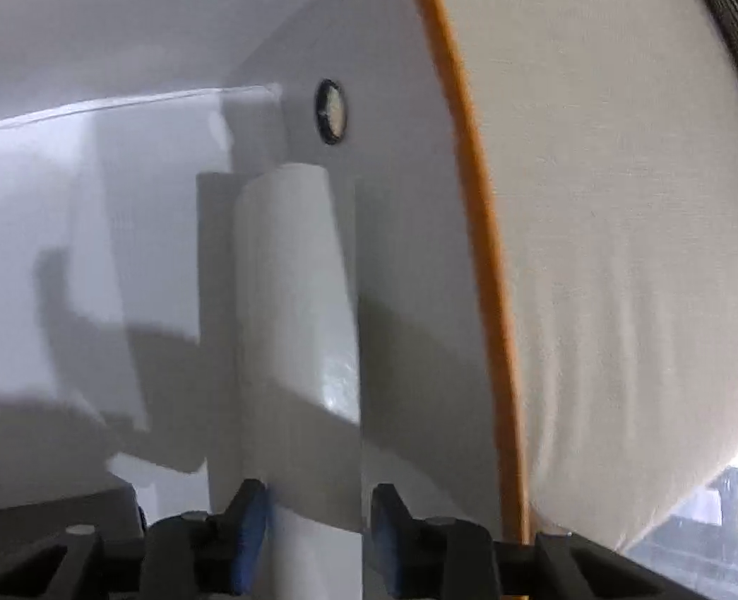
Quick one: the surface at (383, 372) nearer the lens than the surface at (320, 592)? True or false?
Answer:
false
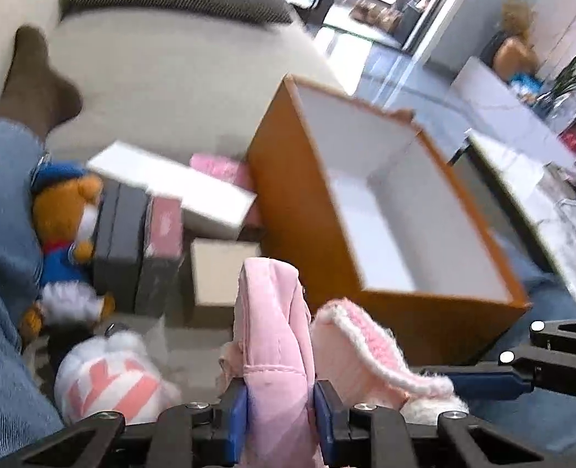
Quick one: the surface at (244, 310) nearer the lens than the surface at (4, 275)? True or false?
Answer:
true
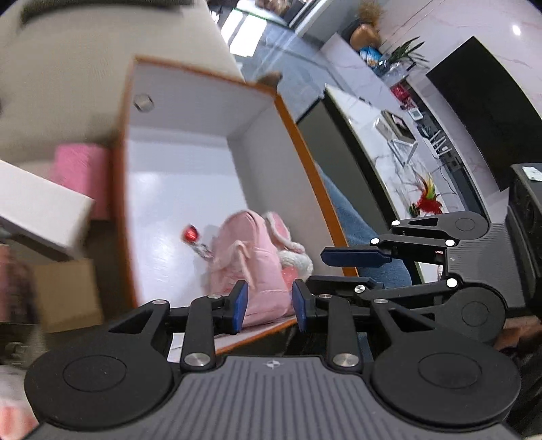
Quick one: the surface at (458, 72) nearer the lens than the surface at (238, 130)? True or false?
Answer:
false
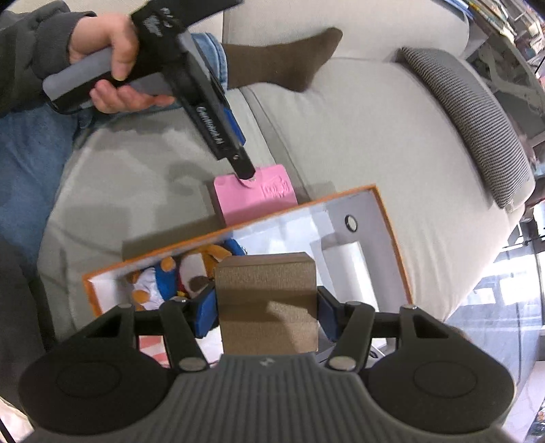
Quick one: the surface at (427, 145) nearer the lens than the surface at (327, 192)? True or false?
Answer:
false
